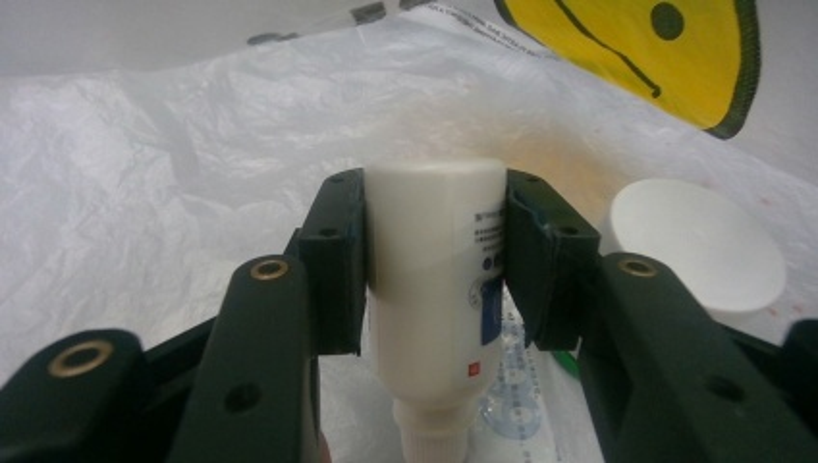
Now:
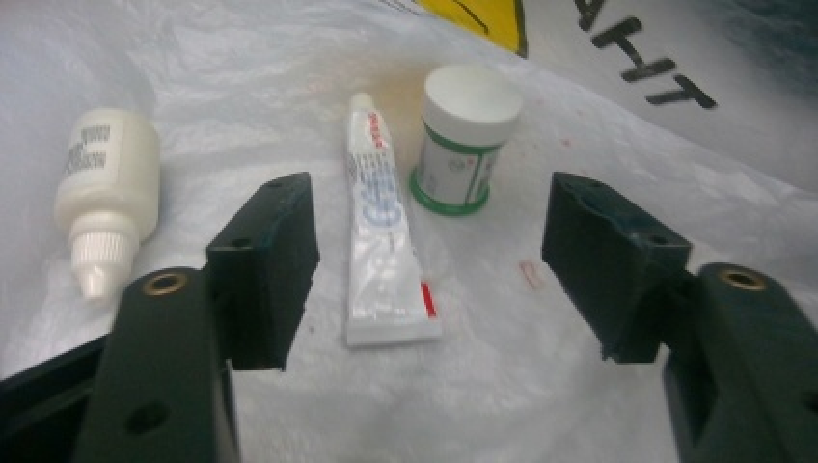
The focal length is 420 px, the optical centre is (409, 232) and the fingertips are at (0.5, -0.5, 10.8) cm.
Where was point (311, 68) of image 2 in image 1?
[397, 131]
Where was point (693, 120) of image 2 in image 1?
out of view
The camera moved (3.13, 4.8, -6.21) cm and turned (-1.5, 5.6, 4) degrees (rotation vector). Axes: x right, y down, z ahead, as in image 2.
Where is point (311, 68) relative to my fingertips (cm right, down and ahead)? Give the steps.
Same point in image 1: (397, 131)
Lens distortion: small
Corrected for the turn = (397, 131) rotated by (1.5, -5.6, -4) degrees = (348, 121)
Shift in y = 121 - 68 = 53 px
Pixels from centre = 121 - 232 = -111 px
Depth = (focal length × move down - pixels from centre × move ahead) / shift = (420 × 4.8 - (-111) × (-6.21)) / 53 = (2016 - 689.31) / 53 = 1326.69 / 53 = 25.0 cm
Right of the camera = (x - centre x) × depth / focal length = (311 - 409) × 25.0 / 420 = -5.8 cm
Down from the camera = (y - centre y) × depth / focal length = (68 - 232) × 25.0 / 420 = -9.8 cm
From the fingertips = (right, down, depth) - fingertips = (-5.8, -9.8, 25.0) - (0.5, -0.5, 10.8) = (-6.3, -9.3, 14.2) cm
Between the fingers? no
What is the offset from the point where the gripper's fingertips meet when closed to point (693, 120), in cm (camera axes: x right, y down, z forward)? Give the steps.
Same point in image 1: out of view, so can't triangulate
Estimated depth ≈ 15.9 cm
Right of the camera ≈ 10.9 cm
Down from the camera ≈ -4.3 cm
From the fingertips = (right, down, depth) - fingertips = (10.9, -4.3, 15.9) - (0.5, -0.5, 10.8) = (10.4, -3.8, 5.1) cm
Between the fingers? no
